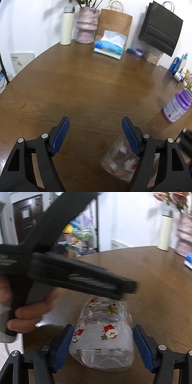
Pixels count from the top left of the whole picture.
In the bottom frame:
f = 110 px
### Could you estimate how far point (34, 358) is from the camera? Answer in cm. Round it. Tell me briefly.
About 6 centimetres from the camera.

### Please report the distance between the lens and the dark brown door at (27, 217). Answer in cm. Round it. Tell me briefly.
Around 248 centimetres.

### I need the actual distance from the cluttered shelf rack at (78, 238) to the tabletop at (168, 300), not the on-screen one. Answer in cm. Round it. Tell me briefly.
Somewhere around 174 centimetres.

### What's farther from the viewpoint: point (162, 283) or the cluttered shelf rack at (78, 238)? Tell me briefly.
the cluttered shelf rack at (78, 238)

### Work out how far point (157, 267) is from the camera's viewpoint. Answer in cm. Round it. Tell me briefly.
Somewhere near 32 centimetres.

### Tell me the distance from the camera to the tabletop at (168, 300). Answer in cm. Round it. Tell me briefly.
20 centimetres from the camera.

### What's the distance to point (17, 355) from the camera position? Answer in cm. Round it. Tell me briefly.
About 6 centimetres from the camera.

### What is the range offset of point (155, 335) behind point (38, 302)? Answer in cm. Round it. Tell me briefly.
Looks like 2 centimetres.

